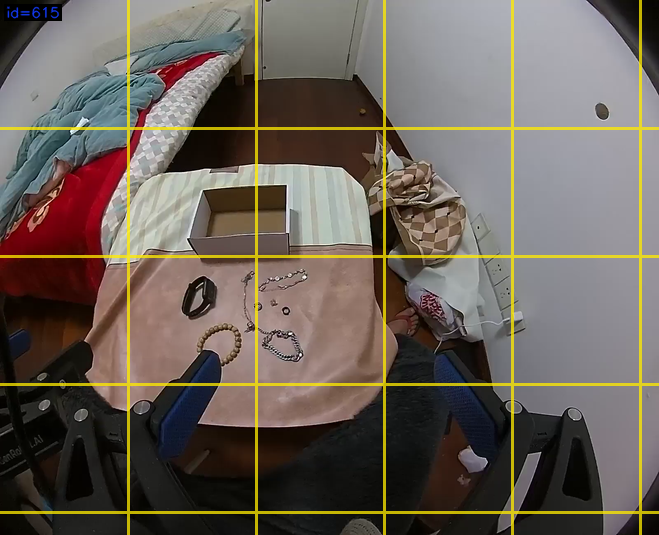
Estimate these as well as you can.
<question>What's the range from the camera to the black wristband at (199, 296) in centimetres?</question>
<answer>42.2</answer>
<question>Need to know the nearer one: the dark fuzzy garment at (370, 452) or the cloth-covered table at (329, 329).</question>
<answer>dark fuzzy garment</answer>
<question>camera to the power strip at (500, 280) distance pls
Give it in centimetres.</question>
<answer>73.3</answer>
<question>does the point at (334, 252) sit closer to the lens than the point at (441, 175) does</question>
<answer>Yes</answer>
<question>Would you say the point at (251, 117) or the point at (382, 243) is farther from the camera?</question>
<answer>point at (251, 117)</answer>
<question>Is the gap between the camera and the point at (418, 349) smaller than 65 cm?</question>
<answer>Yes</answer>
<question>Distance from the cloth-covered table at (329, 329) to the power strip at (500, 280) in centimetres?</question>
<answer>67.4</answer>
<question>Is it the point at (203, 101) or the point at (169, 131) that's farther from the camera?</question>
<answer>point at (203, 101)</answer>
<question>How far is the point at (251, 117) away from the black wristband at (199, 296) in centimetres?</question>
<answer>156.8</answer>
